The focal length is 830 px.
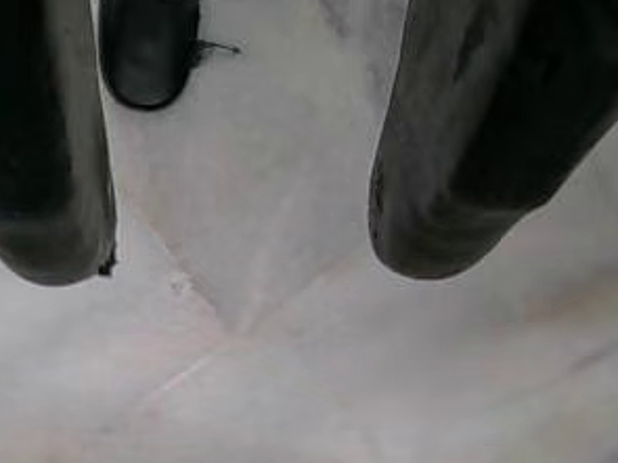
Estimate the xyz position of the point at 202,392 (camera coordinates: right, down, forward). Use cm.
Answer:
(-8.5, 12.7, 65.1)

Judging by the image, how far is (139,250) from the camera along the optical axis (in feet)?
2.081

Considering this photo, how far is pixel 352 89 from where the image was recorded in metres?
0.655

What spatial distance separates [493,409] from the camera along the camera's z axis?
2.307ft

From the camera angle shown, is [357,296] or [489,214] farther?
[357,296]

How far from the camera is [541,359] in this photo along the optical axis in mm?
711

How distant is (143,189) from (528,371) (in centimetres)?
34.7

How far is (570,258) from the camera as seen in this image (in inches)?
27.92

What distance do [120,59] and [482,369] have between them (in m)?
0.373

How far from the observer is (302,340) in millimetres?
665

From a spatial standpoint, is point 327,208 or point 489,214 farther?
point 327,208

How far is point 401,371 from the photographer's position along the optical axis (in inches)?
26.83

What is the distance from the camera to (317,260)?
26.14 inches

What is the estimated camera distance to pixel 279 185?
2.141 feet

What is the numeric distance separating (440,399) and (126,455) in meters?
0.258

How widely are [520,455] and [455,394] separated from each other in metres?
0.081

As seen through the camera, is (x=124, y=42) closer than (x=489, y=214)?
No

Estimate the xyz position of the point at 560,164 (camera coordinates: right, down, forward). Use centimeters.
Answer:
(2.4, -0.6, 8.6)

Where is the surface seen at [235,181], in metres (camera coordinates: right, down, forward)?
(-0.057, -0.037, 0.645)

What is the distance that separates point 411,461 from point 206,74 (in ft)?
1.140

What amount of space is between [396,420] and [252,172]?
9.06 inches
